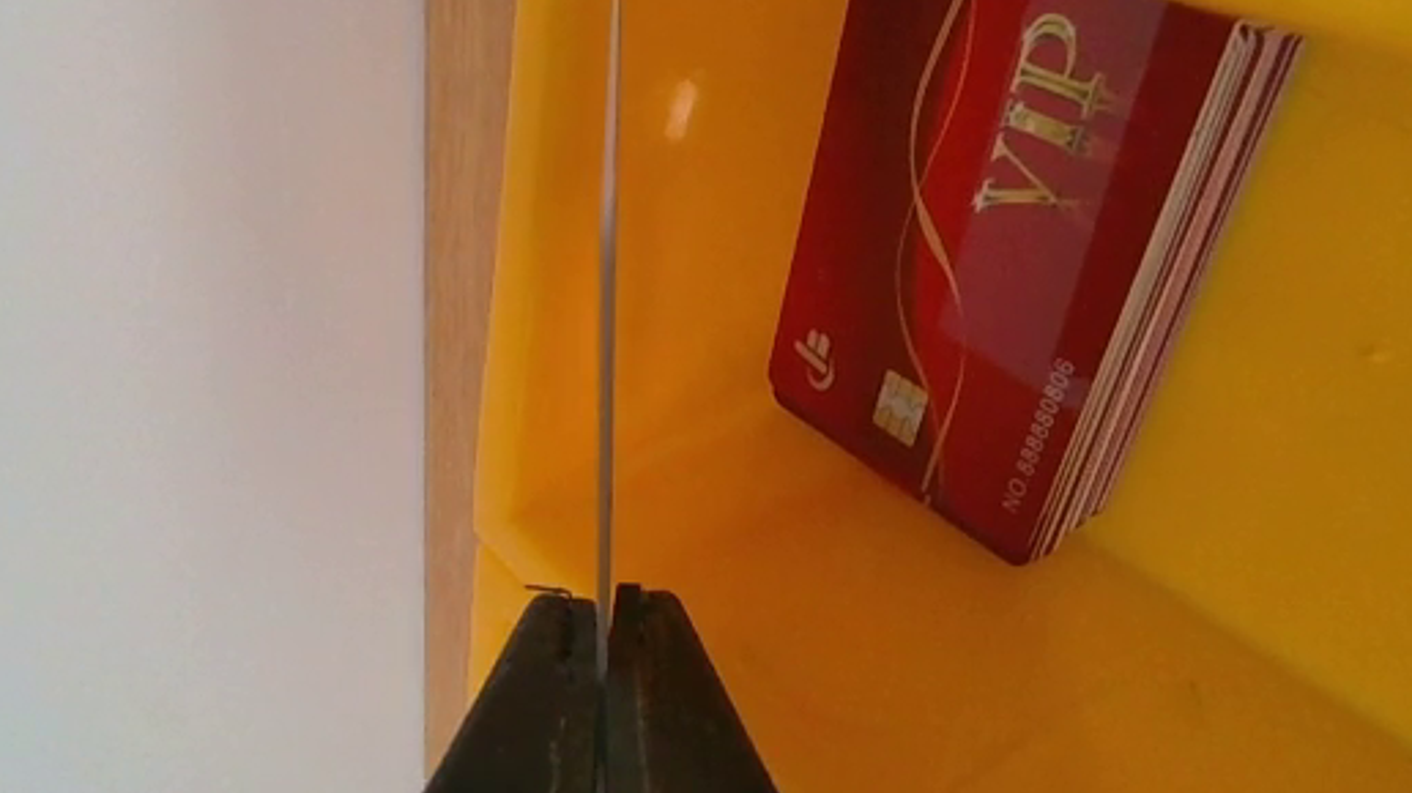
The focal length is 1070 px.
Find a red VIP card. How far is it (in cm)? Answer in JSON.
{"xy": [1038, 138], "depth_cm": 14.3}
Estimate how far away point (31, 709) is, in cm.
30.7
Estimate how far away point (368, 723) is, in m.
0.405
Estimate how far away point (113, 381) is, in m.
0.284
